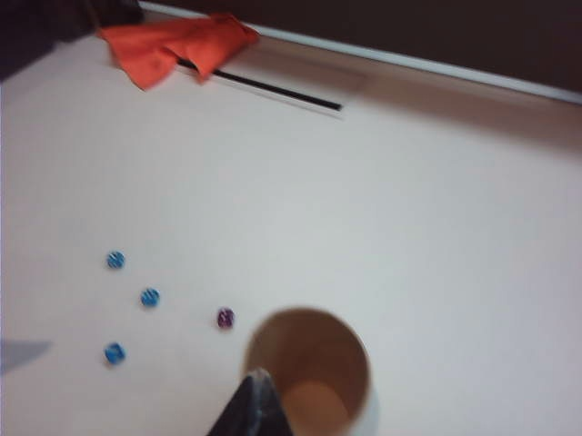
Q1. To stop the purple dice located at (225, 318) from being pushed sideways into the paper cup, which side of the purple dice located at (225, 318) should a stopper go on, right or left, as the camera sees it?
A1. right

Q2. To pan the camera from the paper cup toward the purple dice located at (225, 318), which way should it turn, left or right?
A2. left

